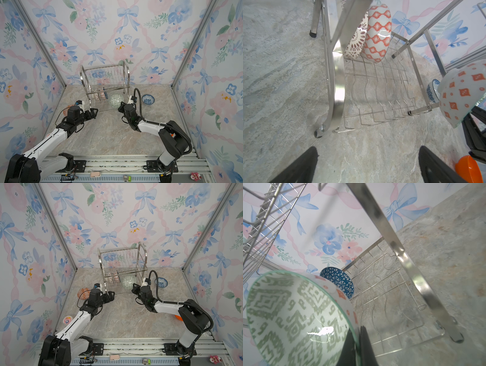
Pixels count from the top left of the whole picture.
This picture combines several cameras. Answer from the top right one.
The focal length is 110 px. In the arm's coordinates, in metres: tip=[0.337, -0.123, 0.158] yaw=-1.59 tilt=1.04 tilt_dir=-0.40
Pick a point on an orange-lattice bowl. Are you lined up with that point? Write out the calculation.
Orange-lattice bowl: at (377, 33)
Spot straight below the gripper: (326, 150)
Offset right in the image ≈ 0.031 m
Offset up in the image ≈ 0.186 m
Image right, in the arm's axes = (cos(yaw), sin(yaw)) = (cos(-1.59), sin(-1.59)) = (-0.019, -1.000)
Image up, in the arm's axes = (-sin(yaw), cos(yaw)) = (1.000, -0.019)
Move = offset right × image right + offset up × image up = 0.031 × (-0.019, -1.000) + 0.186 × (1.000, -0.019) = (0.185, -0.035) m
Goal = tip + move = (0.337, -0.123) + (0.185, -0.035) = (0.522, -0.158) m
Length of the move = √(0.185² + (-0.035)²) = 0.188 m
Lined up (within 0.02 m)? 0.188 ≥ 0.02, so no
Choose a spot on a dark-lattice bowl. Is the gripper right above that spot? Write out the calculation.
Dark-lattice bowl: at (356, 42)
Spot straight below the gripper: (326, 150)
Offset right in the image ≈ -0.003 m
Offset up in the image ≈ 0.158 m
Image right, in the arm's axes = (cos(yaw), sin(yaw)) = (cos(-1.59), sin(-1.59)) = (-0.019, -1.000)
Image up, in the arm's axes = (-sin(yaw), cos(yaw)) = (1.000, -0.019)
Move = offset right × image right + offset up × image up = -0.003 × (-0.019, -1.000) + 0.158 × (1.000, -0.019) = (0.158, 0.000) m
Goal = tip + move = (0.337, -0.123) + (0.158, 0.000) = (0.495, -0.123) m
Length of the move = √(0.158² + 0.000²) = 0.158 m
Lined up (within 0.02 m)? 0.158 ≥ 0.02, so no
